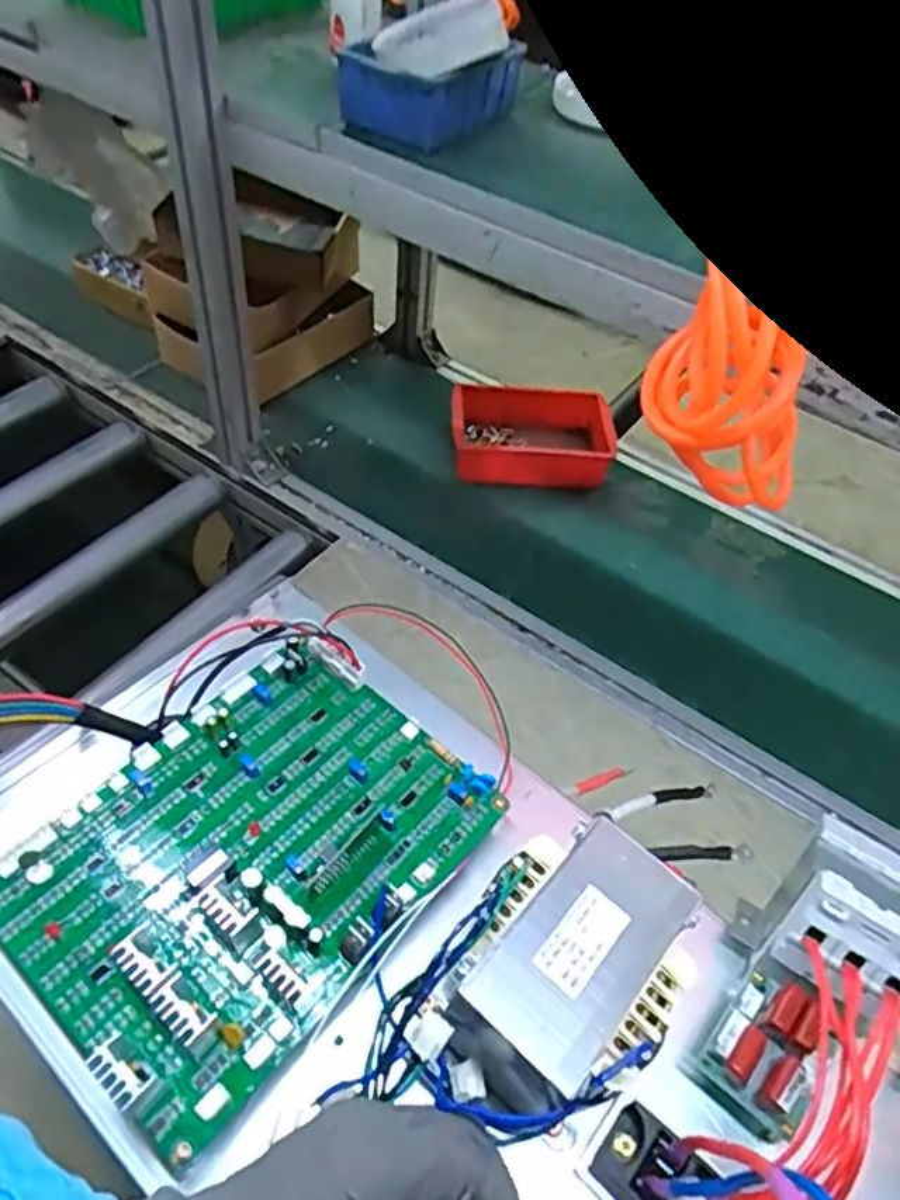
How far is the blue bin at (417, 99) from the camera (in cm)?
64.8
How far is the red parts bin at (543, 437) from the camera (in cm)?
97.8
